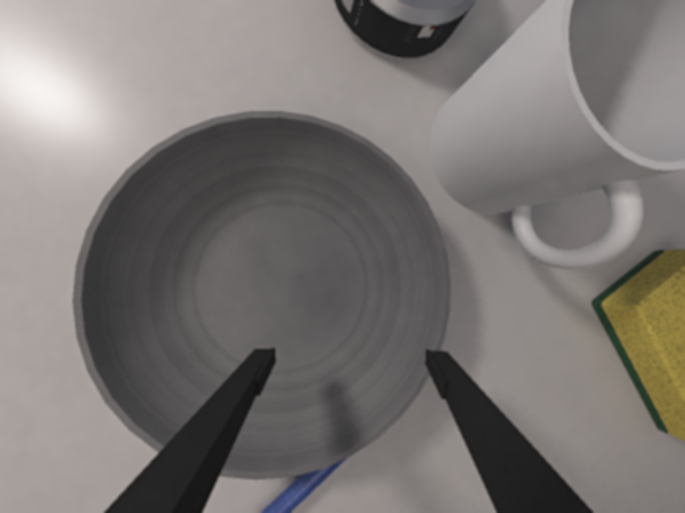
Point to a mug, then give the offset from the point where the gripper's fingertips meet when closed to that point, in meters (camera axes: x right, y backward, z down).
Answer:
[550,128], offset (0.076, 0.013, -0.090)

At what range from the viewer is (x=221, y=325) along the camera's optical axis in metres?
0.156

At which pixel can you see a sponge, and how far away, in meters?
(650,333), 0.181 meters

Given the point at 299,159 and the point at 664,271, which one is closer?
the point at 299,159

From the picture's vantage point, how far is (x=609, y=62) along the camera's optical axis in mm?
149

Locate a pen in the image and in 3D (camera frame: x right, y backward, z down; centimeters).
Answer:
(300,489), at (-2.3, -15.6, 12.5)

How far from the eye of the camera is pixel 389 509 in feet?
0.576

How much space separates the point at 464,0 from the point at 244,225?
16.9 cm

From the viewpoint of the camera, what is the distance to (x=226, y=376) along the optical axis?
152 mm

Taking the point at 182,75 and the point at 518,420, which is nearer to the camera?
the point at 182,75

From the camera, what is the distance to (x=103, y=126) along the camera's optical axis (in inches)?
5.99

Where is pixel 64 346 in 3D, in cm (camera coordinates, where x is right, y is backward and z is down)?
(-13.9, -14.6, 4.5)

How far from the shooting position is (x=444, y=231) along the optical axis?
0.188 meters

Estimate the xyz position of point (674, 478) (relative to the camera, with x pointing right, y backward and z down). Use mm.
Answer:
(249, -218, 167)

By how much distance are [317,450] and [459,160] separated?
6.55 inches

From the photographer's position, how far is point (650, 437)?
8.47 inches

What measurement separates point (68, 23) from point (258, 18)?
96 millimetres

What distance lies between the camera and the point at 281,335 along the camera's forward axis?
6.39 inches

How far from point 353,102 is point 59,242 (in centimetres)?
17.6

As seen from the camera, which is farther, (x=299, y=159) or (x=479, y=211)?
(x=479, y=211)

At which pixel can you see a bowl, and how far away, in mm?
[264, 274], 162 mm
